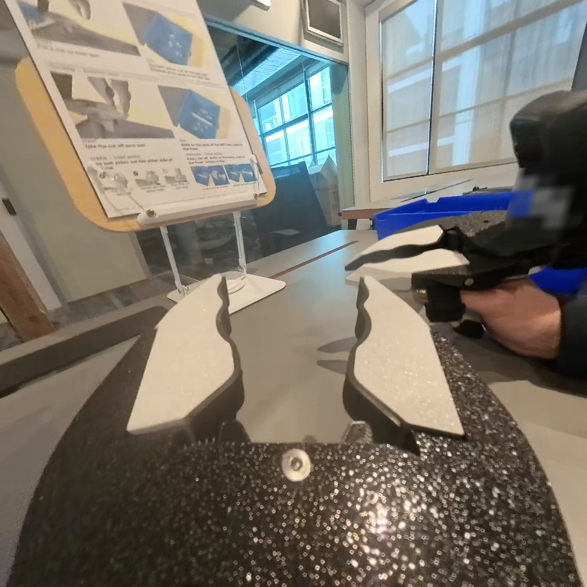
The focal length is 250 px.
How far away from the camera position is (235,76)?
13.804 ft

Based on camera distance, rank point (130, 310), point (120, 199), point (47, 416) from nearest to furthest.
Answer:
1. point (47, 416)
2. point (120, 199)
3. point (130, 310)

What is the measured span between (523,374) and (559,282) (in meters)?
0.20

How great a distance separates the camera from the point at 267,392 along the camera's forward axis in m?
0.23

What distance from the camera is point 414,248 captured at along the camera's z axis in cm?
22.1

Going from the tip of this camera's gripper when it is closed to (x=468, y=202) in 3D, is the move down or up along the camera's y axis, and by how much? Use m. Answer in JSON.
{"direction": "up", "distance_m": 0.179}

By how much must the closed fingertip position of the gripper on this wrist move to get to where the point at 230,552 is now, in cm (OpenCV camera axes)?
(-1.1, 5.0, -10.5)

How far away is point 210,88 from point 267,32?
3.28 metres

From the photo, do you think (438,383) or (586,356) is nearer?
(438,383)

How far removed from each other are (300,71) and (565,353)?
5463 millimetres

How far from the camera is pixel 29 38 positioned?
30.7 centimetres

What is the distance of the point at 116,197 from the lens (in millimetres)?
348

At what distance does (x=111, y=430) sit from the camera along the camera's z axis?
59 mm

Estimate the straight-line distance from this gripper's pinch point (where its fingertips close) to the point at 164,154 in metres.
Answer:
0.39

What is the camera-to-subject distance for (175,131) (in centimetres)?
40.5

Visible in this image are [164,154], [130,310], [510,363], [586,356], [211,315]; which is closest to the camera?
[211,315]

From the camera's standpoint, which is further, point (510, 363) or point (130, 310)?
point (130, 310)

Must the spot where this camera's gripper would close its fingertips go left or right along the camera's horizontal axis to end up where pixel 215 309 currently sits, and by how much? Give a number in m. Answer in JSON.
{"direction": "left", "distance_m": 0.032}

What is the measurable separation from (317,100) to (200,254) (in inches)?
132.95

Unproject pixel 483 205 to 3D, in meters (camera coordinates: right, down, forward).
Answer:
(0.380, -0.175, 0.493)

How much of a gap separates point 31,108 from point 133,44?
188 mm

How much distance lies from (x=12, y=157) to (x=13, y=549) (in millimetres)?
3828

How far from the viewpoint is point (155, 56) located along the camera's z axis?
0.40m

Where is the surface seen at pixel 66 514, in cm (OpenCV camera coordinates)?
(-4.2, 4.1, 4.6)

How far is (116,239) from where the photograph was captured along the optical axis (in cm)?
318.4

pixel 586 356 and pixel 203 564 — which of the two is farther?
pixel 586 356

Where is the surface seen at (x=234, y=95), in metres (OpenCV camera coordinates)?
(-0.115, -0.388, 0.484)
